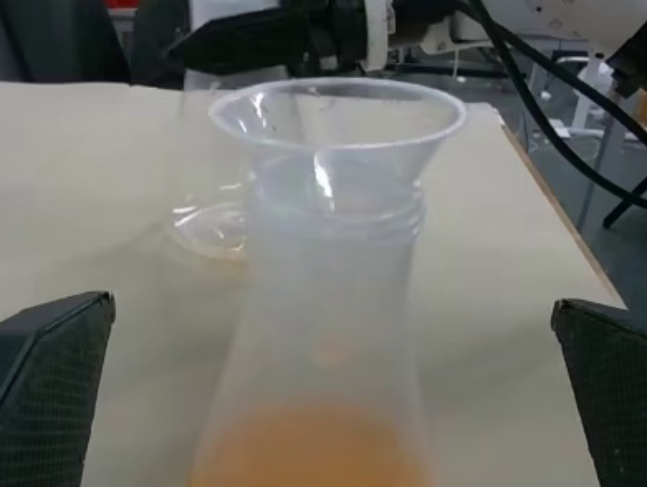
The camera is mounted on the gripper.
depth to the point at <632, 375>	8 cm
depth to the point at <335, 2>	31 cm
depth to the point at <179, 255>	37 cm
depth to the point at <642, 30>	32 cm
